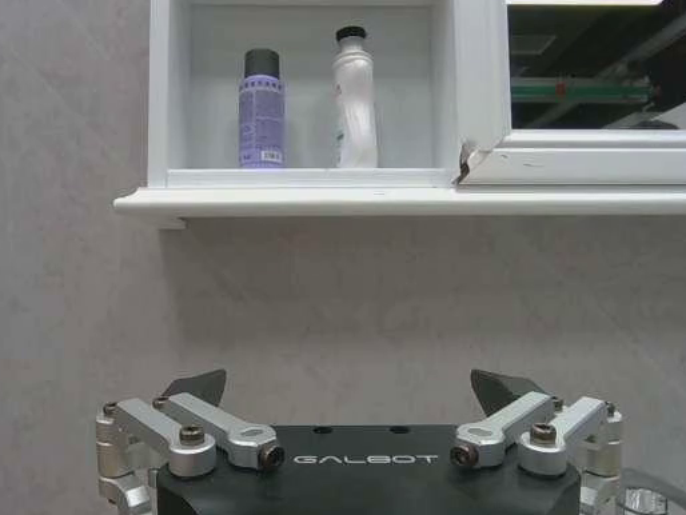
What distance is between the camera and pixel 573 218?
23.05 inches

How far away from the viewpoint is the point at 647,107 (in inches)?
20.48

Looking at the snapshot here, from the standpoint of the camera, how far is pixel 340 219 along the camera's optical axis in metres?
0.571

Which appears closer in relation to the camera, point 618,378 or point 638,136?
point 638,136

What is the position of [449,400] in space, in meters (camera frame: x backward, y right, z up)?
(-0.566, 0.113, -0.154)

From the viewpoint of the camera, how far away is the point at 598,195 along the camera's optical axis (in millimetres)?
469

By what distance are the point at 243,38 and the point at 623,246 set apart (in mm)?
478

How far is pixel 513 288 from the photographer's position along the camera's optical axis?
57.7 centimetres

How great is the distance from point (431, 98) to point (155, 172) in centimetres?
30.9

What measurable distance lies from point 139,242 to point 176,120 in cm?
14.4

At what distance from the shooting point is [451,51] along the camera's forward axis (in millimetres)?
485

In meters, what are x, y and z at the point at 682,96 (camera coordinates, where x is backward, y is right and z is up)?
(-0.522, 0.332, 0.158)

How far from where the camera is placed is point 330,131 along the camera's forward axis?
0.575 metres

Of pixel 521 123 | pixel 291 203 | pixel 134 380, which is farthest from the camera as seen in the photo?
pixel 134 380

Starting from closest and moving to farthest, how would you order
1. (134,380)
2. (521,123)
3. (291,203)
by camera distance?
(291,203) → (521,123) → (134,380)

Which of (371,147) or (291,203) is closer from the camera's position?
(291,203)

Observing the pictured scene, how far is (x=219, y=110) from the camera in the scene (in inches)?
22.28

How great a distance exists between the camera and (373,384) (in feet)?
1.843

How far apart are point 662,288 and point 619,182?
0.606 feet

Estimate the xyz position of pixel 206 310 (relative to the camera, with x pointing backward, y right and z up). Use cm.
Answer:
(-55.7, -14.7, -5.6)

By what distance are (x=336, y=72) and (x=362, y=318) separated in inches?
9.97

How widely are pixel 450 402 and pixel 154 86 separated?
43.4 centimetres
